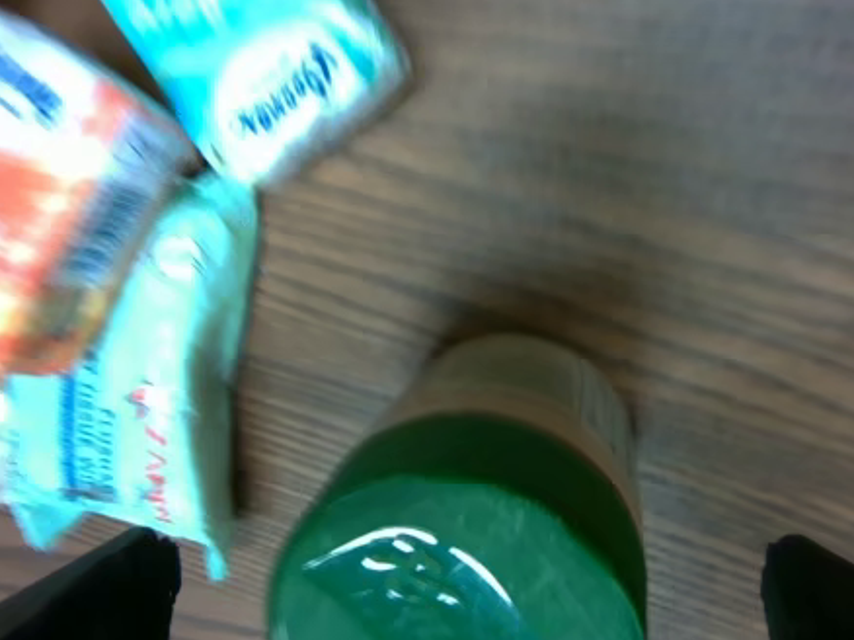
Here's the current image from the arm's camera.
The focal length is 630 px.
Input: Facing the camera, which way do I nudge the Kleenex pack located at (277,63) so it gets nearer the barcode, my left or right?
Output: right
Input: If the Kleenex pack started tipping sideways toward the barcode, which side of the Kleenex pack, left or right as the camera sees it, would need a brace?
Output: left
